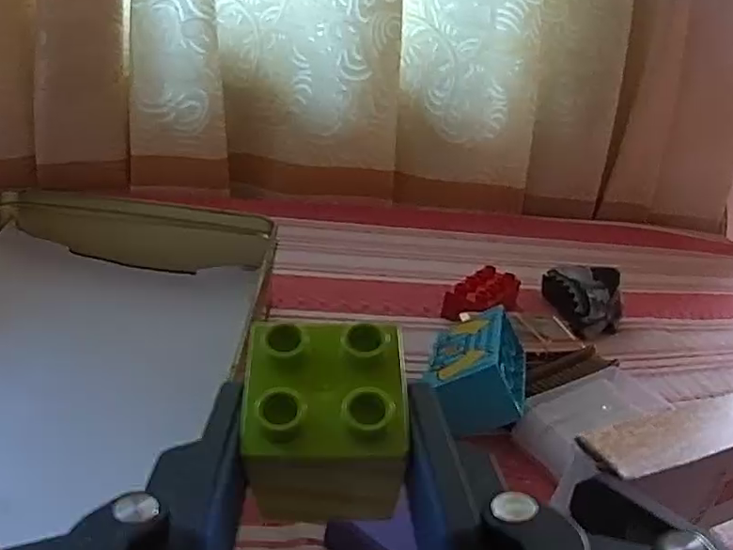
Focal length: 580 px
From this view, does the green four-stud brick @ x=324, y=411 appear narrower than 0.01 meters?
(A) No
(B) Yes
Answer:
(A) No
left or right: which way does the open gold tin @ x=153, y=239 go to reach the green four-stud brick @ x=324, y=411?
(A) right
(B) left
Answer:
(A) right
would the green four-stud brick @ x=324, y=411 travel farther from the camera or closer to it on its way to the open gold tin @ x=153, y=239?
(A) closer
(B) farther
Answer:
(B) farther
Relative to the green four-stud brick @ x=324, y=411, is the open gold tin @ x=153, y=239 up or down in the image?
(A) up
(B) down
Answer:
(A) up
